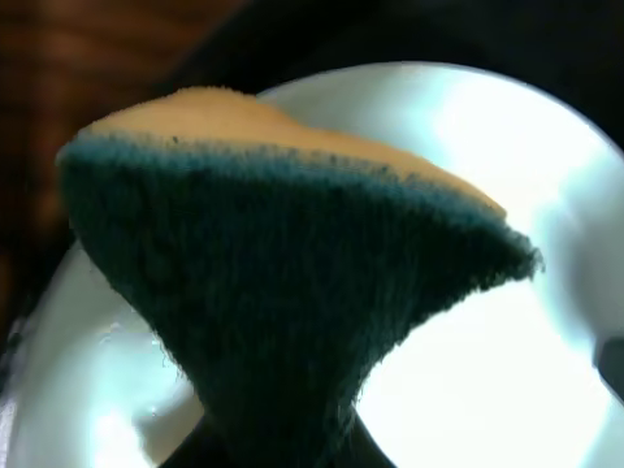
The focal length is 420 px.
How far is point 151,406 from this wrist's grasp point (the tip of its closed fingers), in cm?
3.8

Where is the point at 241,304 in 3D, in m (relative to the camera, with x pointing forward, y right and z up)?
(0.056, -0.010, -0.009)

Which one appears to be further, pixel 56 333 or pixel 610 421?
pixel 610 421

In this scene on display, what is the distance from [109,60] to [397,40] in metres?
0.073

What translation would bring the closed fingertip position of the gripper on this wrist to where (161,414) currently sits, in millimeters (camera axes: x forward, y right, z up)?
(13, -31, -14)

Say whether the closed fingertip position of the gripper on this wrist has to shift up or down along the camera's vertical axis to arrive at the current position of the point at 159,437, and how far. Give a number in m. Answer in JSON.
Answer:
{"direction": "down", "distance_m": 0.020}

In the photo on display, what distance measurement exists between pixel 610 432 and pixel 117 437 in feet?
0.501

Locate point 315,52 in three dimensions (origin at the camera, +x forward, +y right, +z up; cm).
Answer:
(10.3, 0.1, 4.4)

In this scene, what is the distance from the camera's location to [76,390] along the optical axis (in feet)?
0.334

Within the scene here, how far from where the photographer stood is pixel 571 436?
142 mm

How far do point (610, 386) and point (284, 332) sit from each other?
12.9 centimetres

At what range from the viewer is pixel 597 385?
0.469ft

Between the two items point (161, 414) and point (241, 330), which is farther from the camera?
point (161, 414)

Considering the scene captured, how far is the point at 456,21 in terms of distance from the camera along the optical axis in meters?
0.116

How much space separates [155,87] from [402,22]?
2.59 inches

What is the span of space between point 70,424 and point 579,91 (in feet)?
0.558

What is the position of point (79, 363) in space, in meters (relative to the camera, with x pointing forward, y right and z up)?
(0.100, -0.058, -0.032)

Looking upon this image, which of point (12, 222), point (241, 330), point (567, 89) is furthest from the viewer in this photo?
point (567, 89)

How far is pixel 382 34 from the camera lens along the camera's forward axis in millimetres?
111

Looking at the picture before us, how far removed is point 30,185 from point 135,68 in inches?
1.50

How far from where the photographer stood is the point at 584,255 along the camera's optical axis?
5.07 inches

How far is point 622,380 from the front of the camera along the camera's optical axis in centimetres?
13.3

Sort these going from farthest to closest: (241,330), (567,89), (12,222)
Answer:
(567,89)
(12,222)
(241,330)

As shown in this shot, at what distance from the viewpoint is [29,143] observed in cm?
9.5

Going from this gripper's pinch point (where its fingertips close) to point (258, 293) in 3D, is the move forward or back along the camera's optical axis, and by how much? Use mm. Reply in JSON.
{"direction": "back", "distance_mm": 39}

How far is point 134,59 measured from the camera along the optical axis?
0.099 m

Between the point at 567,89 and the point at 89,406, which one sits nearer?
the point at 89,406
